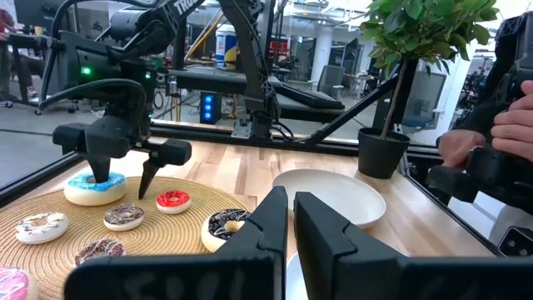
If you stood behind the lens, would the dark chocolate donut located at (x=230, y=215) be on your right compared to the light blue donut located at (x=78, y=182)?
Yes.
To get farther from the light blue donut located at (x=78, y=182), which way should the gripper slide sideways in the camera's view, left or right?
Right.
